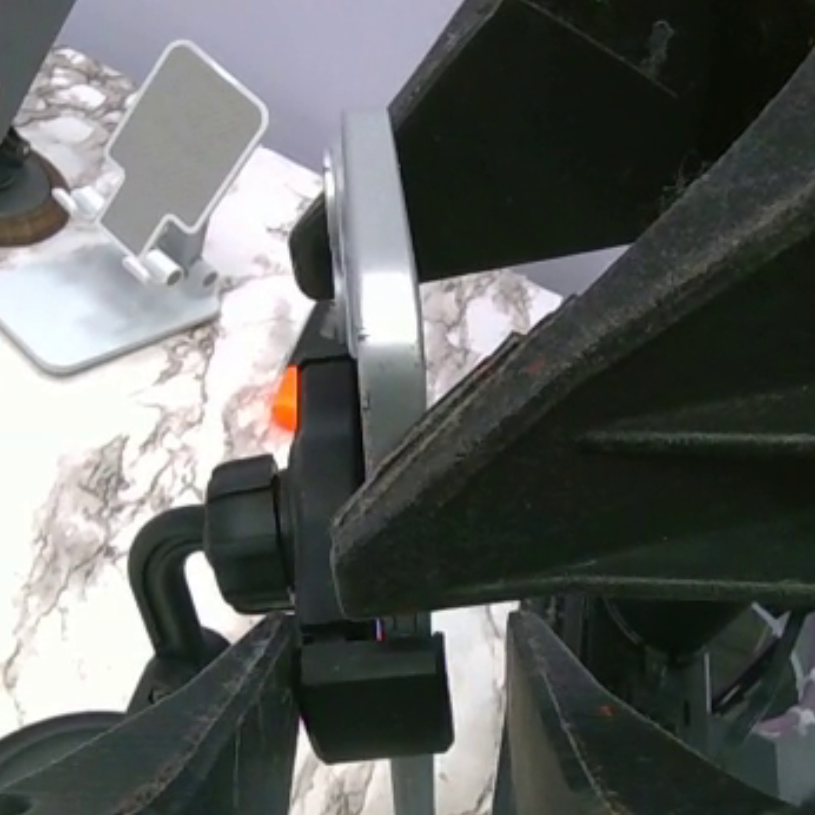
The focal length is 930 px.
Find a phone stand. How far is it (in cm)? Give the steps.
Pixel: (104, 300)
Endpoints: (39, 367), (258, 101)
Apparent size = √((258 - 39)² + (367 - 101)²) = 345 px
True size ≈ 15.7 cm
Depth = focal length · true size / apparent size = 930 · 15.7 / 345 = 42.3 cm
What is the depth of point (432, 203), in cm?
16.7
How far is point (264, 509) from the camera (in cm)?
15.6
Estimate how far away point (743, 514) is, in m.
0.116
